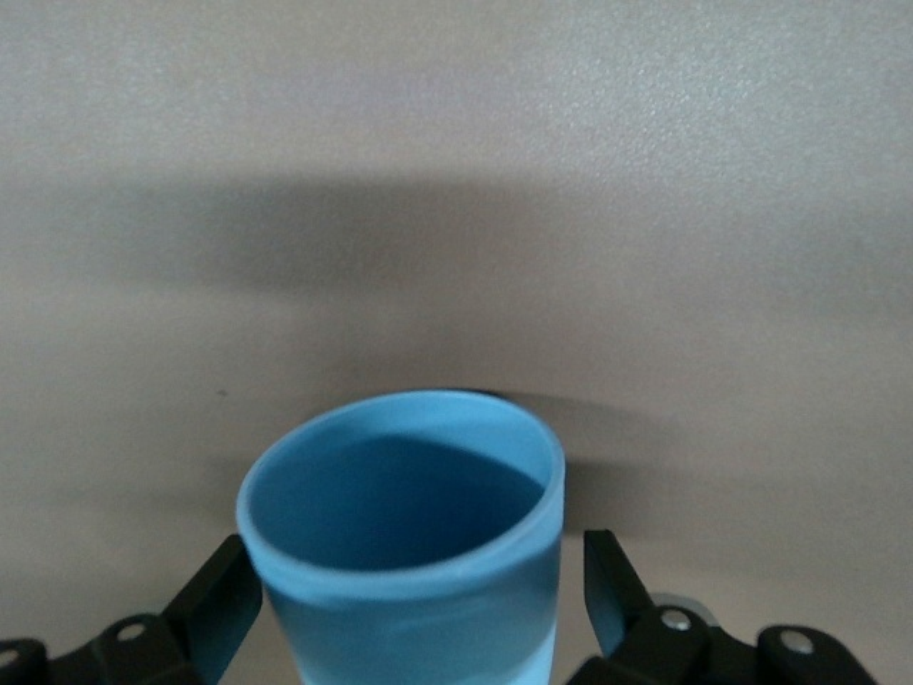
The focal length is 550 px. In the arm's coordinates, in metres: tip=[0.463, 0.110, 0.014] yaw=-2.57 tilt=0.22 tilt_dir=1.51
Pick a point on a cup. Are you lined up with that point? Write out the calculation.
Cup: at (408, 550)
Spot straight below the gripper: (431, 520)
Error right in the image ≈ -0.007 m
Error up in the image ≈ -0.011 m
Image right, in the arm's axes = (cos(yaw), sin(yaw)) = (cos(-2.57), sin(-2.57)) = (-0.841, -0.541)
Image up, in the arm's axes = (-sin(yaw), cos(yaw)) = (0.541, -0.841)
Move = error right × image right + error up × image up = -0.007 × (-0.841, -0.541) + (-0.011) × (0.541, -0.841) = (0.000, 0.013) m
Goal = tip + move = (0.463, 0.110) + (0.000, 0.013) = (0.463, 0.123) m
Distance to move = √(0.000² + 0.013²) = 0.013 m
Lined up (within 0.02 m)? 0.013 < 0.02, so yes
